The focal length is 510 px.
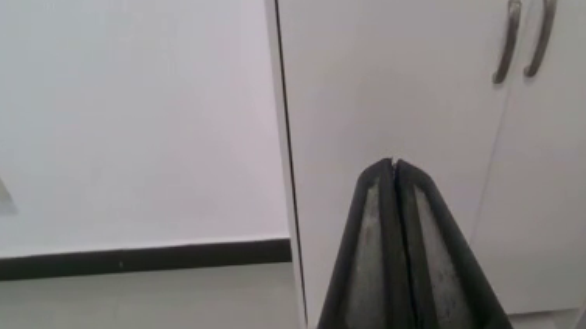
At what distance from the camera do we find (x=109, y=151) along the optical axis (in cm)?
106.2

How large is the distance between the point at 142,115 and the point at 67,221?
353 mm

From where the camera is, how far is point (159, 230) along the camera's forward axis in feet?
3.953

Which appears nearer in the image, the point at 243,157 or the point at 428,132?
the point at 428,132

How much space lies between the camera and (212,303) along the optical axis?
120.1cm

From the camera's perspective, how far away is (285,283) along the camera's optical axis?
121.0cm

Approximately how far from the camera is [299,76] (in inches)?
23.34

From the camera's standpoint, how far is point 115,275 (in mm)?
1280

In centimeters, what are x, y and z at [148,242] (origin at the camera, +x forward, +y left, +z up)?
(123.0, 33.4, -18.5)

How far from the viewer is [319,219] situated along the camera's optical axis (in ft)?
2.457

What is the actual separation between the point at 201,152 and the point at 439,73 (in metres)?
0.593

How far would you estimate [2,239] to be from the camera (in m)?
1.218

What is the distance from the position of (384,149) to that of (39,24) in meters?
0.616

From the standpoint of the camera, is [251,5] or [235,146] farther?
[235,146]

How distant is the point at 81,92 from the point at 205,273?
1.687 feet

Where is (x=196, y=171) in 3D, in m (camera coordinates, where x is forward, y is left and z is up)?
(1.093, 0.196, -0.016)

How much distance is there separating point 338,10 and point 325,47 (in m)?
0.043

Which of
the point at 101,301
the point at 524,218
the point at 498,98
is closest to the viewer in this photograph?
the point at 498,98

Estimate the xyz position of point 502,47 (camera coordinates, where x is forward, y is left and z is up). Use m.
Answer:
(0.570, -0.240, 0.135)

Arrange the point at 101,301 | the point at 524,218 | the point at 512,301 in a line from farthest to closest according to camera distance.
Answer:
the point at 101,301 → the point at 512,301 → the point at 524,218

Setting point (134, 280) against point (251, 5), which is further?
point (134, 280)

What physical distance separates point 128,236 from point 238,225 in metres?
0.255

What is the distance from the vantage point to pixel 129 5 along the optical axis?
87.8 cm
